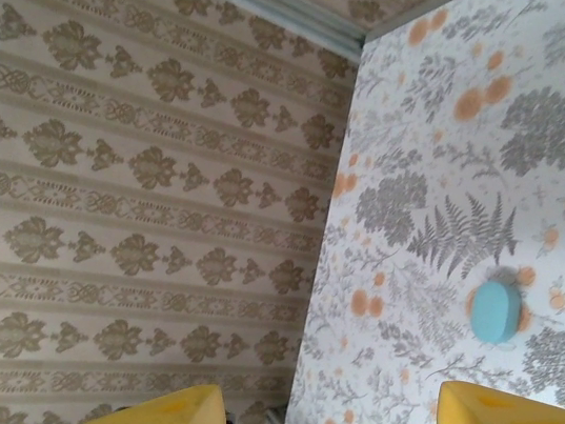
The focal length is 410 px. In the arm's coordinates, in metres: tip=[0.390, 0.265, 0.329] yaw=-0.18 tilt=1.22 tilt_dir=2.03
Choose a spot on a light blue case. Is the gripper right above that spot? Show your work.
Light blue case: at (497, 302)
Where the gripper would land: right of the image
Gap right in the image ~ -0.151 m
Gap up in the image ~ 0.099 m
Image right, in the arm's axes = (cos(yaw), sin(yaw)) = (cos(-0.18), sin(-0.18)) = (0.984, -0.179)
Image up, in the arm's axes = (-sin(yaw), cos(yaw)) = (0.179, 0.984)
Move = gap right * image right + gap up * image up = -0.151 * (0.984, -0.179) + 0.099 * (0.179, 0.984) = (-0.131, 0.124) m
Goal = tip + move = (0.390, 0.265) + (-0.131, 0.124) = (0.259, 0.389) m
Length of the move = sqrt((-0.131)**2 + 0.124**2) = 0.180 m
Lined up (within 0.02 m)? 0.180 >= 0.02, so no
